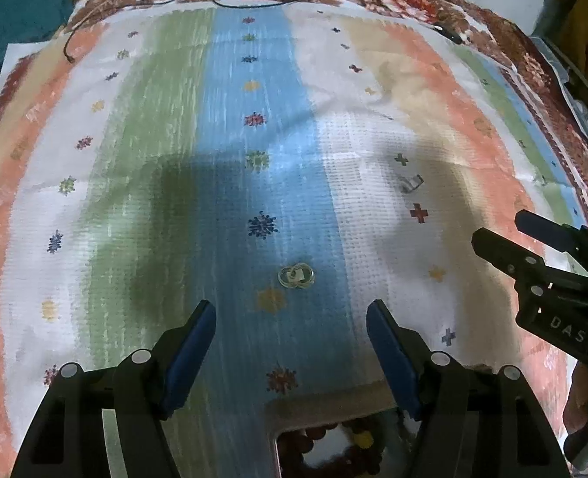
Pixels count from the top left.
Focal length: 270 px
- Say which is nearer to the lens: the surface at (x=362, y=374) or the surface at (x=382, y=253).
= surface at (x=362, y=374)
- How far away from the viewer does the surface at (x=494, y=264) sit, in centimeters? Number only.
= 12.7
- Please tell me the depth of the surface at (x=152, y=143) as seen from the camera. [centimeters] Number only.
= 21.7
- I want to know how far the surface at (x=371, y=50) is from the camera. [centimeters] Number only.
= 33.1
- Check which of the surface at (x=346, y=58) and the surface at (x=334, y=195) is farther from the camera.
= surface at (x=346, y=58)
